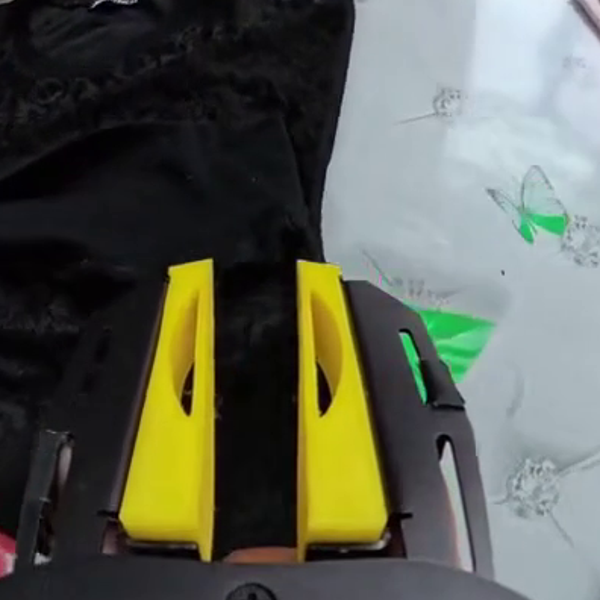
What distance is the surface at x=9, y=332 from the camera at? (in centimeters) Looks like 24.3 cm.
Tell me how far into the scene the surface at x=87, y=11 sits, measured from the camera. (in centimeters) Close to 30.6 cm.
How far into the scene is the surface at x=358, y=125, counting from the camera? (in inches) Around 10.3 in.
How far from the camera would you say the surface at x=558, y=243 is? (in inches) Around 9.4 in.
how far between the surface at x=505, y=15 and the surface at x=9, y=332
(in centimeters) My estimate is 44.2 cm.
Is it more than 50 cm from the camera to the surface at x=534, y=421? no
